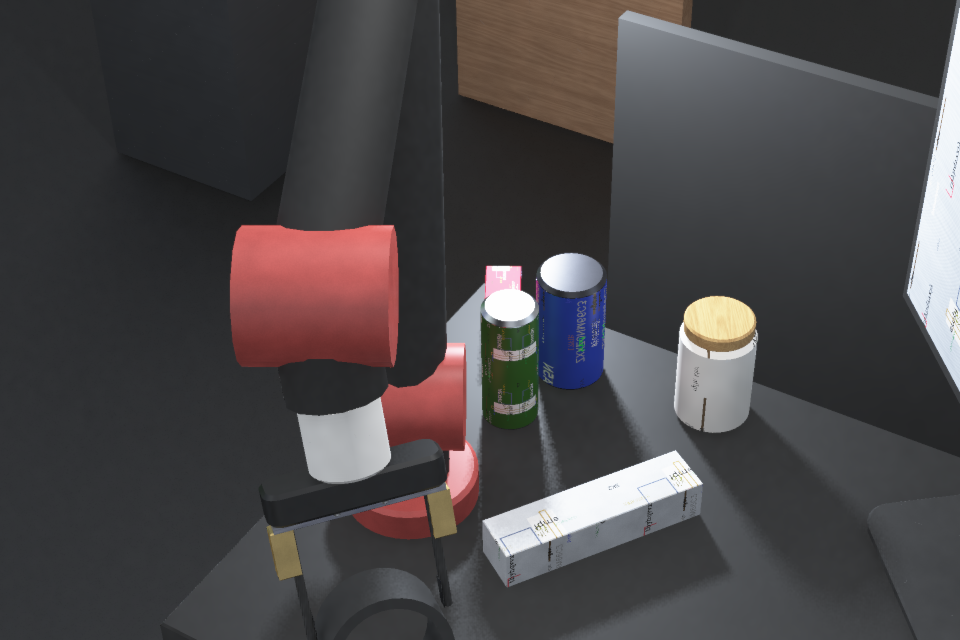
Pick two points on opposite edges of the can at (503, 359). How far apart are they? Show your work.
Physical span: about 5.2 cm
Opposite edges: (481, 359), (538, 359)
Apparent span = 538 - 481 = 57 px
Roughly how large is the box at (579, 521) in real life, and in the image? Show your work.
Physical span: about 19.8 cm
Opposite edges: (487, 556), (697, 478)
Apparent span = sqrt((697 - 487)^2 + (556 - 478)^2) = 224 px
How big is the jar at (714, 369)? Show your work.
Physical span: about 12.7 cm
Opposite edges: (707, 431), (723, 297)
Apparent span = sqrt((723 - 707)^2 + (431 - 297)^2) = 135 px
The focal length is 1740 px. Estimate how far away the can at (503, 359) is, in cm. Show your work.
Depth = focal length * physical span / apparent span = 1740 * 5.2 / 57 = 158.7 cm
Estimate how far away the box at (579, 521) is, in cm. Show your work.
Depth = focal length * physical span / apparent span = 1740 * 19.8 / 224 = 153.8 cm
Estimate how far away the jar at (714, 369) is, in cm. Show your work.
Depth = focal length * physical span / apparent span = 1740 * 12.7 / 135 = 163.7 cm
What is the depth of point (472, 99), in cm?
337.1
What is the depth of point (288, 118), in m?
3.137
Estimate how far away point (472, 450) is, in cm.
157.4
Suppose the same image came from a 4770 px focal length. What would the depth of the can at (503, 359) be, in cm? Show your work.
Depth = focal length * physical span / apparent span = 4770 * 5.2 / 57 = 435.2 cm
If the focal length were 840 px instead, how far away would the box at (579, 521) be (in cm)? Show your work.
Depth = focal length * physical span / apparent span = 840 * 19.8 / 224 = 74.2 cm
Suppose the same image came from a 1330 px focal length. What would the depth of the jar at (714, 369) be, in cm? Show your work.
Depth = focal length * physical span / apparent span = 1330 * 12.7 / 135 = 125.1 cm
